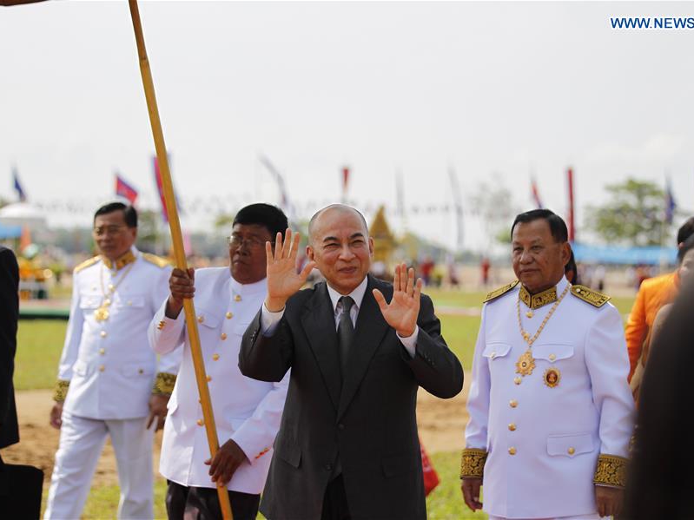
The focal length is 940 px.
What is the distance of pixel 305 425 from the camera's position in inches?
135

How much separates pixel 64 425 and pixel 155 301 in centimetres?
95

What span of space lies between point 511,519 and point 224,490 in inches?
49.5

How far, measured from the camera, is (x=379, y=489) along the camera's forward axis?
10.8 feet

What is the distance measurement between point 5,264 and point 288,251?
5.18 ft

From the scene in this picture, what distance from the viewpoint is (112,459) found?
344 inches

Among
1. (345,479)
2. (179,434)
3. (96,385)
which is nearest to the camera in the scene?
(345,479)

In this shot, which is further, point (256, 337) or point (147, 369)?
point (147, 369)

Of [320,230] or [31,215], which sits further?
[31,215]

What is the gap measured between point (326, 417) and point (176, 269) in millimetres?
1188

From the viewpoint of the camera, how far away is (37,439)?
9451 millimetres

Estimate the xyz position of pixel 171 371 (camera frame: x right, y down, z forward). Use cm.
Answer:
(-101, 64, 538)

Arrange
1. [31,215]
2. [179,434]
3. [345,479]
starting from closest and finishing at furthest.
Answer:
[345,479], [179,434], [31,215]

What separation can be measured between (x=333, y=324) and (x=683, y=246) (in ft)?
6.92

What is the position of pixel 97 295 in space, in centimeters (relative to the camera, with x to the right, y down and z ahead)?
(-162, 23, 611)

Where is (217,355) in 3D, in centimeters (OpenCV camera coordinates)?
(-62, 46, 448)

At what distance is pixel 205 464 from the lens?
14.1ft

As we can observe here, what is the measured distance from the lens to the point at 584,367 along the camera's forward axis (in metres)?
3.99

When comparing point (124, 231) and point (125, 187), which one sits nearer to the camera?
point (124, 231)

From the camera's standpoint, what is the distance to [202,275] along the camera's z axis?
4734mm

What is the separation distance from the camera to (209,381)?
4467mm

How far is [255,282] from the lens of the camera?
15.2ft

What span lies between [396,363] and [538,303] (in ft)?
3.64
